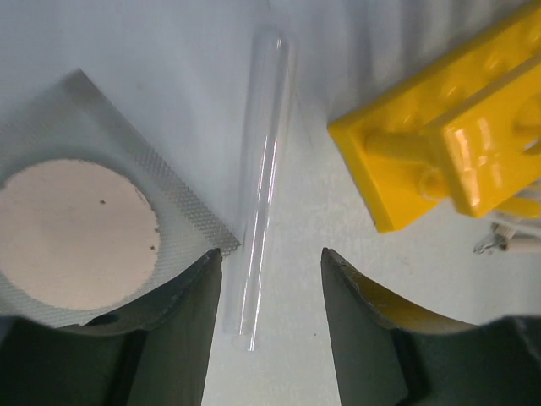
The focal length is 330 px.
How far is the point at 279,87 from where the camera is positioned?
0.182 meters

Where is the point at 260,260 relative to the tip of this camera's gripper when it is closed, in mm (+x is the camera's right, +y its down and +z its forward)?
(-6, 16, 52)

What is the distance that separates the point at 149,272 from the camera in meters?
0.188

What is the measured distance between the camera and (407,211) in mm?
200

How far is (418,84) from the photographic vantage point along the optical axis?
0.186 m

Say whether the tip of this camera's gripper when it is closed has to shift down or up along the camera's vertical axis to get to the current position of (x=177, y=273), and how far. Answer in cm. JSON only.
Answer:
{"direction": "down", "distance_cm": 2.2}

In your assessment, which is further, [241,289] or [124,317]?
[241,289]

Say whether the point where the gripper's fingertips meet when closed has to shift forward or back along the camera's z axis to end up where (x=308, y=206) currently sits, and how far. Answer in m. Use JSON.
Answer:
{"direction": "forward", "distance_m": 0.051}

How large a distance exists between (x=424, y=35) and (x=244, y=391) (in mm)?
251

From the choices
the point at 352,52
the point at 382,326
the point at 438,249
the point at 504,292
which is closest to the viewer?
the point at 382,326

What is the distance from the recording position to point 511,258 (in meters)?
0.245

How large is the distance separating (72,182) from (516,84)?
0.197 m

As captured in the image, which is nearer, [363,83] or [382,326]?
[382,326]

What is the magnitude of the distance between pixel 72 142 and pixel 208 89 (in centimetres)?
7.4

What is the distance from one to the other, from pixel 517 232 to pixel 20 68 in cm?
32.1

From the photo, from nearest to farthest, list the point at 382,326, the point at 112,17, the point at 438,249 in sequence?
1. the point at 382,326
2. the point at 112,17
3. the point at 438,249

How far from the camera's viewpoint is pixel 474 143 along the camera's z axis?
112 mm

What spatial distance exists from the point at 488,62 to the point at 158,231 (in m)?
0.213

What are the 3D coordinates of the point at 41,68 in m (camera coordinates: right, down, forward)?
(-0.111, -0.065, 0.156)

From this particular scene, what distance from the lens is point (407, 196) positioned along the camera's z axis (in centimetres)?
19.8

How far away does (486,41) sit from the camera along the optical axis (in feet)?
0.618

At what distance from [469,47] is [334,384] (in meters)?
0.235

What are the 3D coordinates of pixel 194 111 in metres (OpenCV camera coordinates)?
(-0.042, -0.050, 0.175)

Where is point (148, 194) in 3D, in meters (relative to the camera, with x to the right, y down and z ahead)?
(-0.068, -0.006, 0.179)

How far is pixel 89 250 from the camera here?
0.584ft

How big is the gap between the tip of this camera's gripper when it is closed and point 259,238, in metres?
0.049

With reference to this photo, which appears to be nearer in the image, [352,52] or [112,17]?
[112,17]
